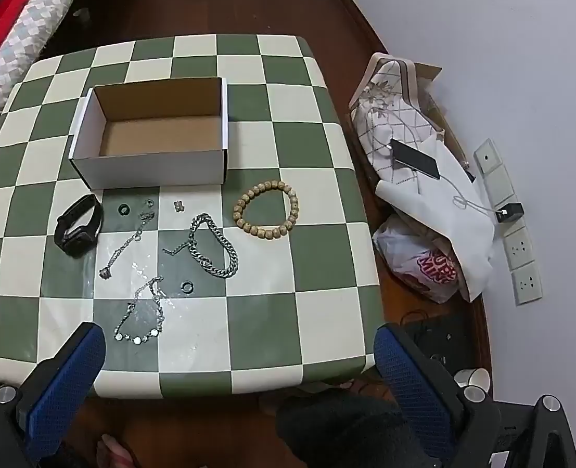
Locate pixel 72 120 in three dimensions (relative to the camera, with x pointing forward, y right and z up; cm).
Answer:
(37.4, -31.3, 17.2)

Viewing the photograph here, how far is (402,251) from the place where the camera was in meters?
0.776

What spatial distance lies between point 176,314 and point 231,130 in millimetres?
249

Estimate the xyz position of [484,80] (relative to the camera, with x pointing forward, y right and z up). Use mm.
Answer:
(696, 565, 414)

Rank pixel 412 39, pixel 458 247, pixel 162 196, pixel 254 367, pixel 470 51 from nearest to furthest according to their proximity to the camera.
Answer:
pixel 254 367 < pixel 162 196 < pixel 458 247 < pixel 470 51 < pixel 412 39

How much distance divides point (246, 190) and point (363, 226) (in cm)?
15.1

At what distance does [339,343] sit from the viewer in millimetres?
335

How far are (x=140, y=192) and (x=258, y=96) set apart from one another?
223 millimetres

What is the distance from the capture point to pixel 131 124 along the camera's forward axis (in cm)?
38.6

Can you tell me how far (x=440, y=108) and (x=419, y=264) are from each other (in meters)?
0.540

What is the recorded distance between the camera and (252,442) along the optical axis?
2.063 feet

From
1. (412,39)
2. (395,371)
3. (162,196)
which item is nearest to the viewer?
(395,371)

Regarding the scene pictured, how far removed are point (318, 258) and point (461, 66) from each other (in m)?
0.832

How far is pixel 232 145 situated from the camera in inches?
15.82

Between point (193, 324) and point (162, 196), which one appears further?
point (162, 196)

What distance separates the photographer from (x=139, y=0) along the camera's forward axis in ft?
3.883

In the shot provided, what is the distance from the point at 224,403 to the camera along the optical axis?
2.140 feet

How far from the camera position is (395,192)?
713 mm

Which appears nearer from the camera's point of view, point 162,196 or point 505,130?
point 162,196

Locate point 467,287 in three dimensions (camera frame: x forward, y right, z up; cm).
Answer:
(68.4, 43.9, -12.6)

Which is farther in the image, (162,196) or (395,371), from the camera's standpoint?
(162,196)

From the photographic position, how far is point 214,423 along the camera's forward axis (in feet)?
2.068

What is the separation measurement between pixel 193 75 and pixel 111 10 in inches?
51.82
